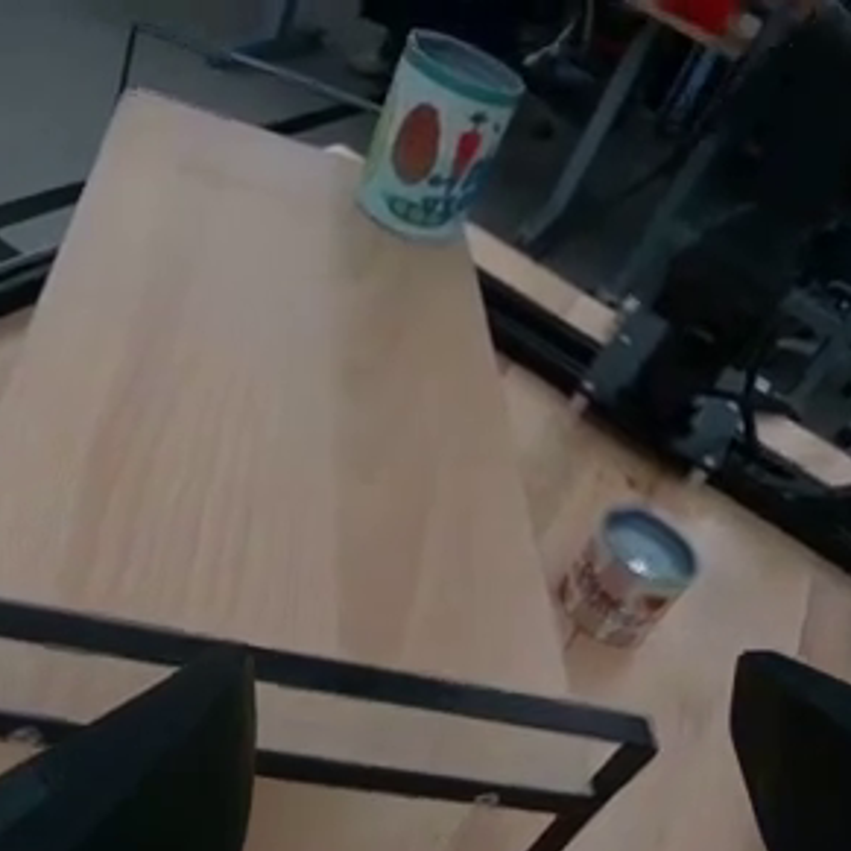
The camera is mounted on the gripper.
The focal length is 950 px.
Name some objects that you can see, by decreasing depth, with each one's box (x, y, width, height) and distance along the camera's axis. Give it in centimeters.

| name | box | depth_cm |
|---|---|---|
| small tin can | [556, 506, 140, 140] | 54.4 |
| white cup with fruit print | [357, 29, 166, 211] | 46.6 |

